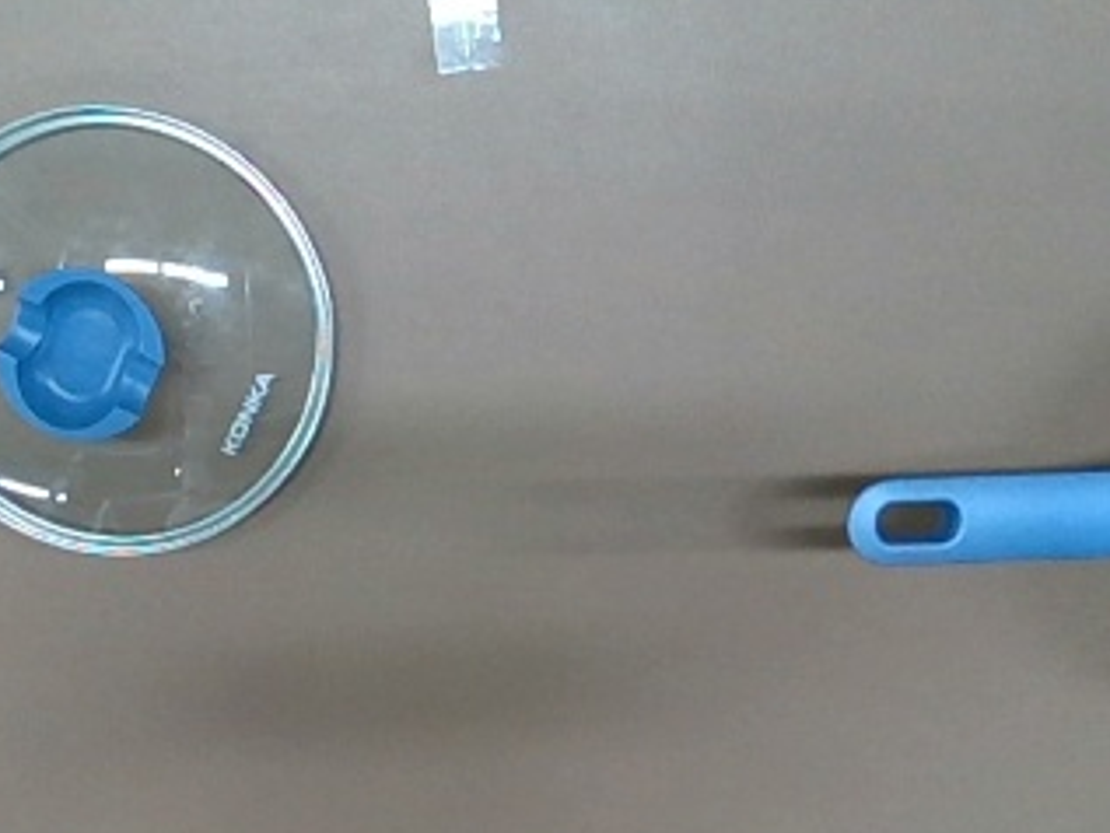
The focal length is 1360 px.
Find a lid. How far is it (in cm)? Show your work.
Position in the image: (106, 299)
Edges: (110, 110), (110, 551)
Size in the image = 551 - 110 = 441 px
True size ~ 16.9 cm
Depth = focal length * true size / size in the image = 1360 * 16.9 / 441 = 52.1 cm
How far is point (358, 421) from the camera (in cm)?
53.5
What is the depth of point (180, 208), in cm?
51.0
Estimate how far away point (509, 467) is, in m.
0.540
